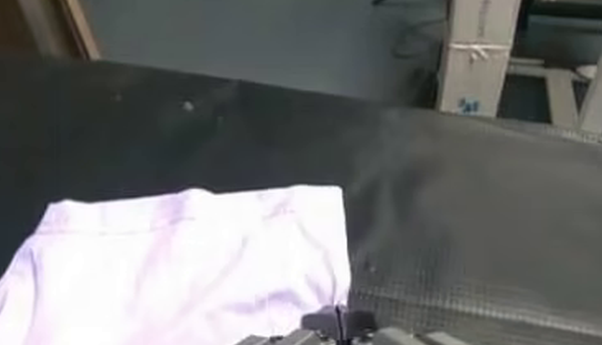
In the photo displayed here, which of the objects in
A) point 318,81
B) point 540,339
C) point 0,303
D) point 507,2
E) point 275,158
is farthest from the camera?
point 318,81

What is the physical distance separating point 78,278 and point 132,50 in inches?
76.89

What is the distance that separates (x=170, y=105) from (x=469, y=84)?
0.845m

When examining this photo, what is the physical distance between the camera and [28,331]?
0.226 m

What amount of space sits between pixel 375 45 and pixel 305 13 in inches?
14.68

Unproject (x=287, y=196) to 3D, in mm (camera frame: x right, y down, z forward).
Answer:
(-7, 12, 276)

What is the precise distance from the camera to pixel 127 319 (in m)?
0.228

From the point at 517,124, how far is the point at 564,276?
0.355ft

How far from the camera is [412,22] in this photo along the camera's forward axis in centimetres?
208.4

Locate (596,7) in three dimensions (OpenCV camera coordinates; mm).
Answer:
(1051, -588, 1919)

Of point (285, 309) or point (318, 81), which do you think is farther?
point (318, 81)

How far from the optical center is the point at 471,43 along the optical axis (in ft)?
3.326

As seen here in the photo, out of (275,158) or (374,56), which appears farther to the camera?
(374,56)

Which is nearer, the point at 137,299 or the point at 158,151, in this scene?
the point at 137,299

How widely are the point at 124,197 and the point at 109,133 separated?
0.059m

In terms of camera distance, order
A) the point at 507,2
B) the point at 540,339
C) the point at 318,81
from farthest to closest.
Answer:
1. the point at 318,81
2. the point at 507,2
3. the point at 540,339

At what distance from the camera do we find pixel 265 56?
1.958 meters

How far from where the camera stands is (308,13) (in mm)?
2179

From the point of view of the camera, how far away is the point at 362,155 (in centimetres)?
30.1

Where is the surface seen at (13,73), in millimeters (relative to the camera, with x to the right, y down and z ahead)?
(-200, -69, 381)

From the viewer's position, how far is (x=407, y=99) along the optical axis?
171.5 centimetres

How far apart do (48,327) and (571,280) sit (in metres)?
0.226

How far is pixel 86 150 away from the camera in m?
0.316
